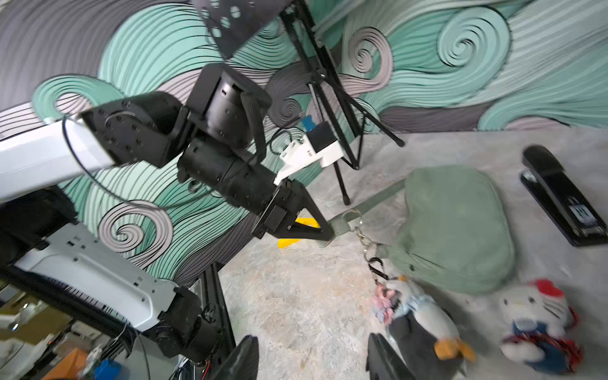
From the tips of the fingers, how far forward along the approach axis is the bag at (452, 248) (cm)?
19.9cm
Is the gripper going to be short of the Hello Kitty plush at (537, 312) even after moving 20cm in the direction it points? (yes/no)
no
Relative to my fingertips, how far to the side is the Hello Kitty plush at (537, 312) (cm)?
right by 21.5cm
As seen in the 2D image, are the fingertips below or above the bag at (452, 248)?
below
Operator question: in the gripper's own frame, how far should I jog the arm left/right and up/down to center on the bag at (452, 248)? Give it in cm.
right by 22.3cm, then down by 14.2cm
